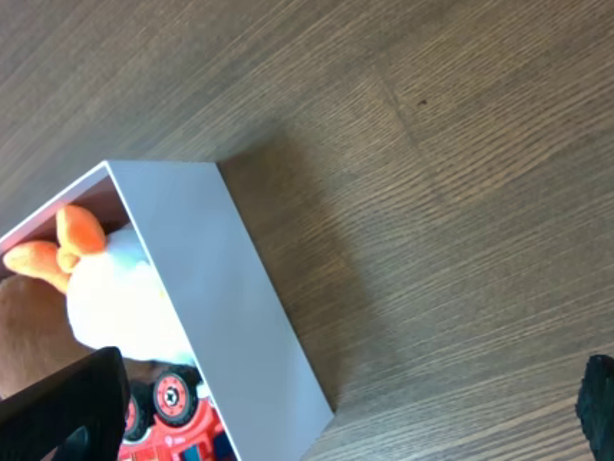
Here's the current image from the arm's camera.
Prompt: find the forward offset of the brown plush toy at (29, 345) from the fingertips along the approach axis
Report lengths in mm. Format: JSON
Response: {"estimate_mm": 151}

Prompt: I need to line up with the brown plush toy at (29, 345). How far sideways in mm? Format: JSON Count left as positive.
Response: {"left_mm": 209}

